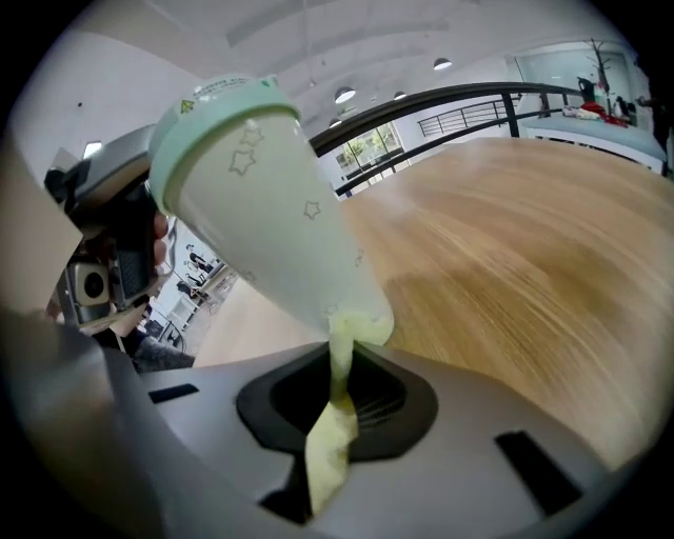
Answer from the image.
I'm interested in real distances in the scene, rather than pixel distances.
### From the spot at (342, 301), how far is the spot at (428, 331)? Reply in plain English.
The distance is about 3.0 inches.

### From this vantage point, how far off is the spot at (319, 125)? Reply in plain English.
Roughly 177.5 inches from the viewpoint.

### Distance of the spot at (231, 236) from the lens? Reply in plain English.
Roughly 2.6 inches from the viewpoint.

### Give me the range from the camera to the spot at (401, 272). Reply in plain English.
About 7.0 inches.

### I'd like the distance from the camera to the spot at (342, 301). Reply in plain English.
The depth is 4.4 inches.

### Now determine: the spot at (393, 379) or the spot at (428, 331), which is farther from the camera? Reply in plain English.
The spot at (428, 331) sits farther back.

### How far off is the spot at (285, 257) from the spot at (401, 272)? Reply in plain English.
Approximately 5.5 inches.

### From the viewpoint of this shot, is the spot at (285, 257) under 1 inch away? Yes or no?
no

